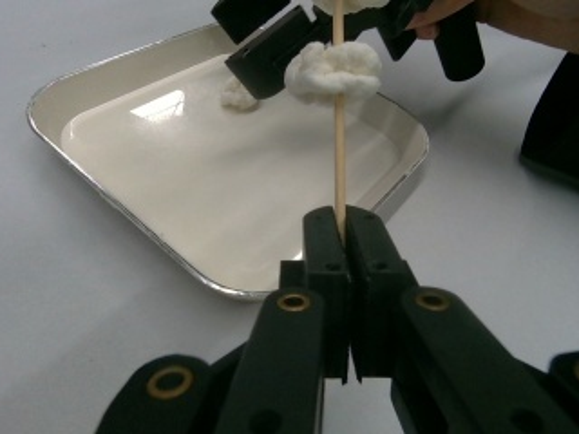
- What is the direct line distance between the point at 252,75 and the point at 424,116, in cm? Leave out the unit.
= 13.1
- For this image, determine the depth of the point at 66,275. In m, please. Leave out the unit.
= 0.142
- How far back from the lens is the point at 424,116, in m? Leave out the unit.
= 0.249
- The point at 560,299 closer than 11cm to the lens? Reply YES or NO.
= NO
